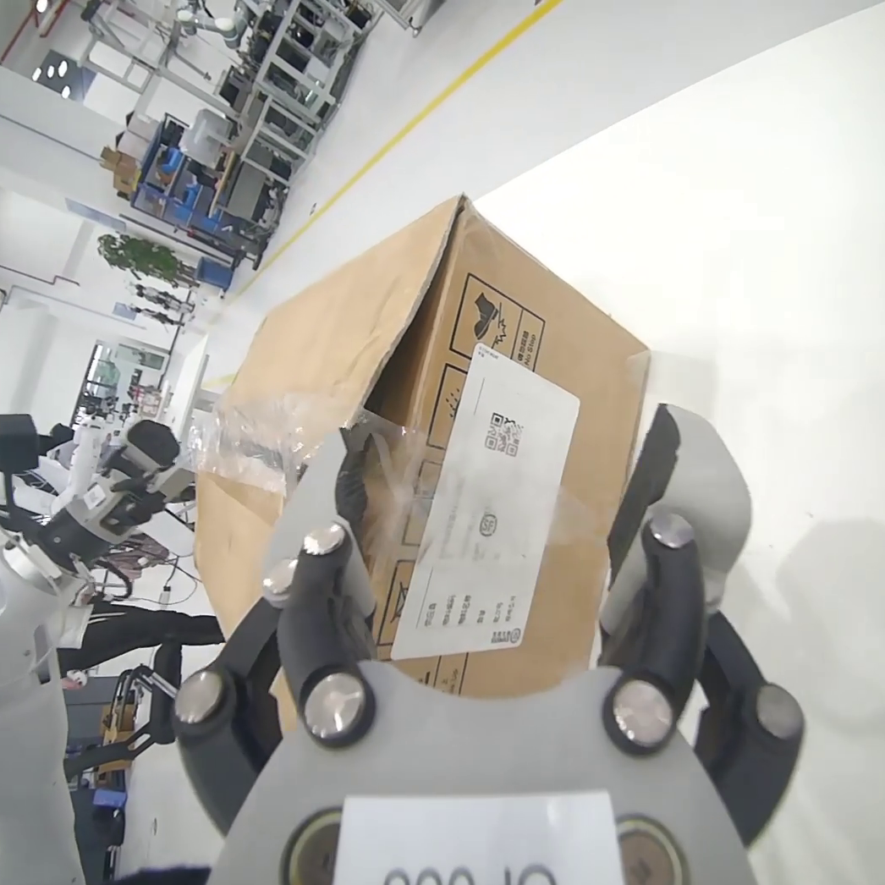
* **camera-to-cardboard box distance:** 176mm
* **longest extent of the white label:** 132mm
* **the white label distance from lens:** 181mm
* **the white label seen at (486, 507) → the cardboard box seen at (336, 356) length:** 93mm
